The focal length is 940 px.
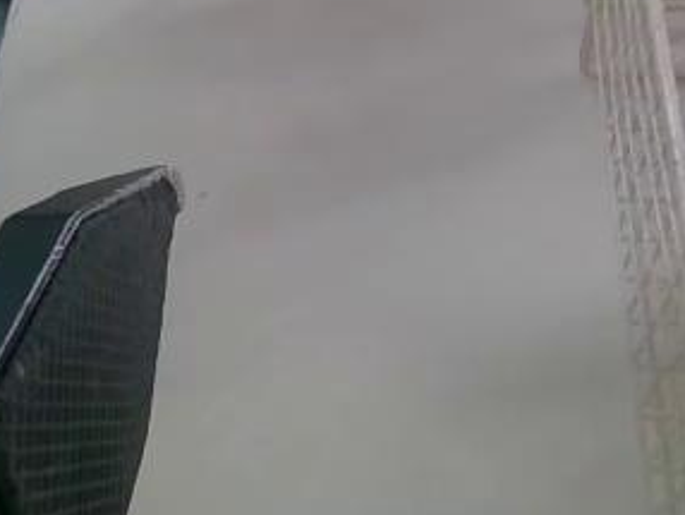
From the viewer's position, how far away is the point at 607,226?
293 millimetres

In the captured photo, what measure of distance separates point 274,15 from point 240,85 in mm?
36

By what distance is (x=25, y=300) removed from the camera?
71mm

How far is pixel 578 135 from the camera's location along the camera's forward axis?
31.2 centimetres

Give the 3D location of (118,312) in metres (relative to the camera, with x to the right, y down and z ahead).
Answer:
(-0.020, 0.005, 0.087)

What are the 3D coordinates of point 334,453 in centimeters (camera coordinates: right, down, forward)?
(-0.2, 5.4, 26.8)

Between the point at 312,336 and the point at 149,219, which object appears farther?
the point at 312,336

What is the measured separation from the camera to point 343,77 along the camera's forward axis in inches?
13.16

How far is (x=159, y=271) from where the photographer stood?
0.101 meters

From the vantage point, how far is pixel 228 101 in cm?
33.4

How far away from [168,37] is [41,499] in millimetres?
303

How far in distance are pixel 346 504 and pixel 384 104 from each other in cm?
13.8

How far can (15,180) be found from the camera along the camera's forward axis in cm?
32.8

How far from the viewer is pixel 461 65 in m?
0.332

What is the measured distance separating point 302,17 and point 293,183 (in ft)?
0.250

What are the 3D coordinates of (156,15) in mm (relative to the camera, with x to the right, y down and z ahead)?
(-71, -94, 359)

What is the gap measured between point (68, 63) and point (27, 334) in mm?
303

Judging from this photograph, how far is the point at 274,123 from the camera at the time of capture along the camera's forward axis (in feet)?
1.074

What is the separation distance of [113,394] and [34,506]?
1.6 cm
